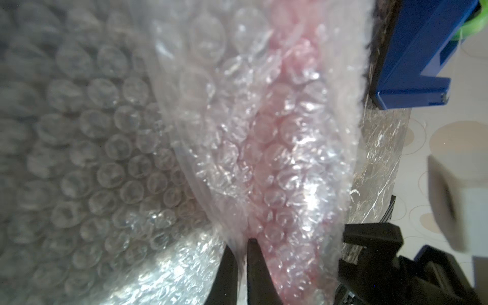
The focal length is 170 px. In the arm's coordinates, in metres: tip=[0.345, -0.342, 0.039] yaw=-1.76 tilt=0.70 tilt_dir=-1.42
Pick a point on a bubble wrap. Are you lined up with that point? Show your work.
Bubble wrap: at (109, 236)
Going straight down, the gripper lands at: (220, 226)
Gap right in the picture ~ -0.056 m
Gap up in the picture ~ 0.021 m (measured parallel to the ground, though from here the point appears below the landing spot)
Picture right, in the arm's axes = (cos(yaw), sin(yaw)) = (cos(-1.76), sin(-1.76)) = (-0.188, -0.982)
Picture up, in the arm's axes = (-sin(yaw), cos(yaw)) = (0.982, -0.188)
Move = gap right * picture right + gap up * picture up = -0.056 * (-0.188, -0.982) + 0.021 * (0.982, -0.188) = (0.031, 0.051) m
Goal = tip + move = (0.345, -0.342) + (0.031, 0.051) = (0.376, -0.291) m
Length of the move = sqrt(0.031**2 + 0.051**2) = 0.060 m
Lined up (within 0.02 m)? 0.060 >= 0.02, so no
